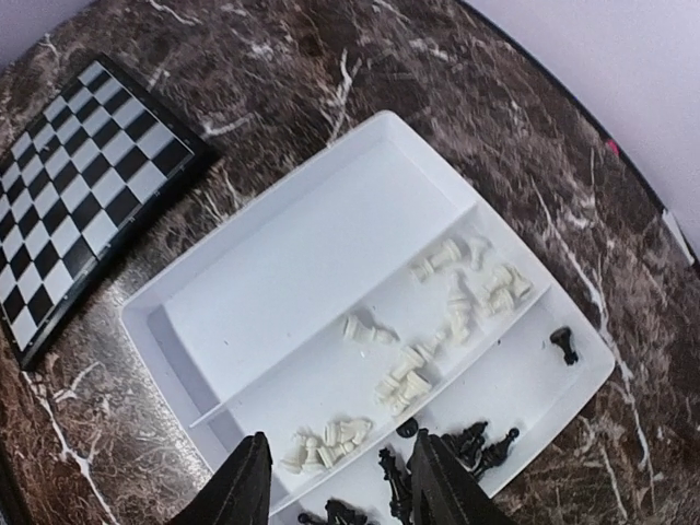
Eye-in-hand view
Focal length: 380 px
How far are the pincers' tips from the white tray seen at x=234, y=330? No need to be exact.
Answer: Close to 20 cm.
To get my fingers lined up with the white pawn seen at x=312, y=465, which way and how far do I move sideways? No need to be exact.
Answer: 2 cm left or so.
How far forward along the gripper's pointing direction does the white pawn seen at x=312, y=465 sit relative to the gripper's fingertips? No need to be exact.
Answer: Estimated 9 cm.
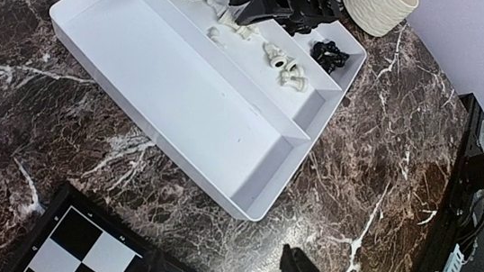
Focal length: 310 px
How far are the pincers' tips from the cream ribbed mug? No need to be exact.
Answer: Close to 42 cm.
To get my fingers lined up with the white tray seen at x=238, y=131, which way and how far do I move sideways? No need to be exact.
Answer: 2 cm right or so.
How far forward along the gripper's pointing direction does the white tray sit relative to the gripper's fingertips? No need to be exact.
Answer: Estimated 20 cm.
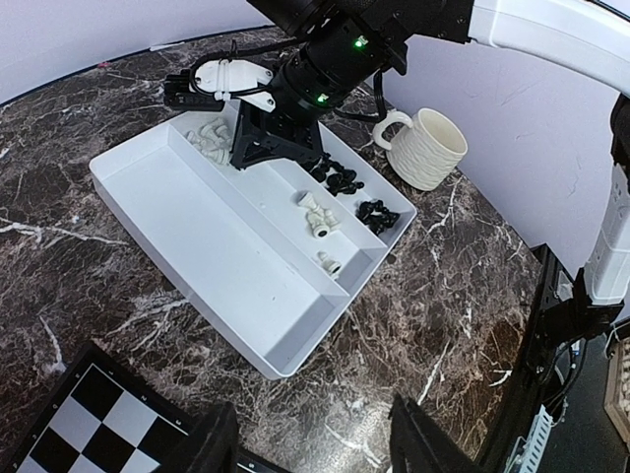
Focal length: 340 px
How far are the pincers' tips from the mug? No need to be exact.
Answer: Close to 41 cm.
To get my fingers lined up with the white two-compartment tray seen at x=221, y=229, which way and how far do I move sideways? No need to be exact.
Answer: 9 cm left or so.
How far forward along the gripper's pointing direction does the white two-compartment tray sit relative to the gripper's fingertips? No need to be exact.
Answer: Estimated 24 cm.
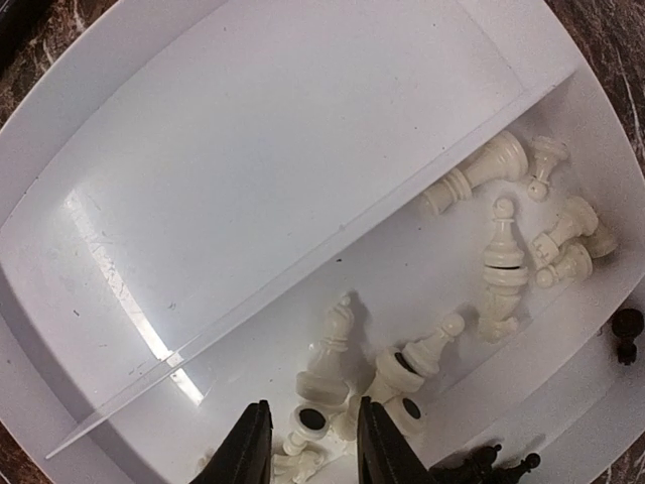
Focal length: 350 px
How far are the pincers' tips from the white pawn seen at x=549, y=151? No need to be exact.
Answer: Close to 13 cm.
